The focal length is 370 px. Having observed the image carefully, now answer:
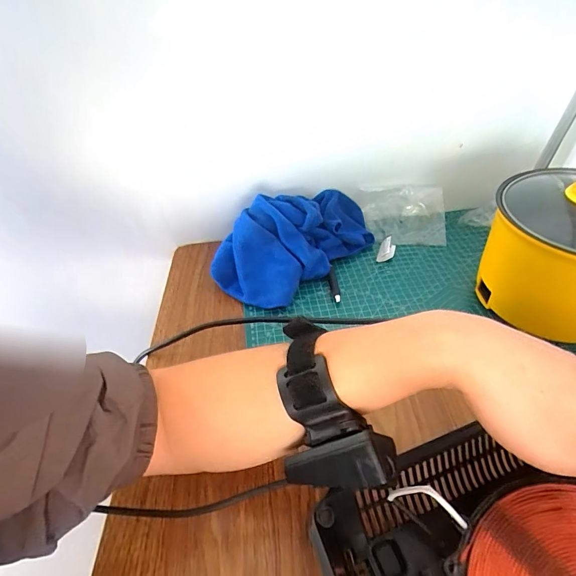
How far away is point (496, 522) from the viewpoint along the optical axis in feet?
0.758

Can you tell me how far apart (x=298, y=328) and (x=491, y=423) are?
0.420 ft

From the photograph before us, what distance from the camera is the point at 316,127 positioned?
349mm

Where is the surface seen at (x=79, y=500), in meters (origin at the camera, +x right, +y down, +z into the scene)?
(-0.123, 0.125, 0.218)

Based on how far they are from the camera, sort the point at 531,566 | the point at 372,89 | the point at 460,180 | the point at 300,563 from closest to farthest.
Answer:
the point at 531,566
the point at 300,563
the point at 372,89
the point at 460,180

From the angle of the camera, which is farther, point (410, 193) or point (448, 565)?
point (410, 193)

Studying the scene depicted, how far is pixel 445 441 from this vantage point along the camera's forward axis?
273 millimetres

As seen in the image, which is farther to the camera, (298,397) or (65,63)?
(65,63)

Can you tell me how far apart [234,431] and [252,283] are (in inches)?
9.48

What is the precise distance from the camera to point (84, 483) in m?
0.218

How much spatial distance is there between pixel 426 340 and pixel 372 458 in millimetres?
76

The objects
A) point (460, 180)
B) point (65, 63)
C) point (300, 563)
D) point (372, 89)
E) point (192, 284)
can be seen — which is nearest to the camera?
point (300, 563)

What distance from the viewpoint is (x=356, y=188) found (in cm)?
54.2

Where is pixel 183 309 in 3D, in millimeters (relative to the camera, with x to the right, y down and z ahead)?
(-136, 28, 480)

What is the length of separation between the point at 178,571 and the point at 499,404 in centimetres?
25.9

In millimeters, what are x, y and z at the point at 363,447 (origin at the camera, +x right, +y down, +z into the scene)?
(45, 94, 219)

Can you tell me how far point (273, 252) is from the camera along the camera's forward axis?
47.3cm

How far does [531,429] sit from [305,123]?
28.5 cm

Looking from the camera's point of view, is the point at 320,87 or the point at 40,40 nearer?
the point at 320,87

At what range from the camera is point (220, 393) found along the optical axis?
259 millimetres

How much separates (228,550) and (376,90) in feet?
1.276

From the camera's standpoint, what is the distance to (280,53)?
180 mm

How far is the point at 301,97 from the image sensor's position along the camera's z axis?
0.901 ft
